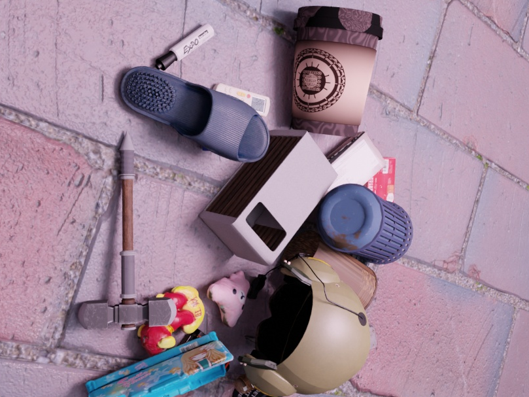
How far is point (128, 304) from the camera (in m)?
0.960
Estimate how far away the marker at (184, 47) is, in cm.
103.0
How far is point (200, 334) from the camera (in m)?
1.081
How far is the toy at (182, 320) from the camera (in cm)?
104.8
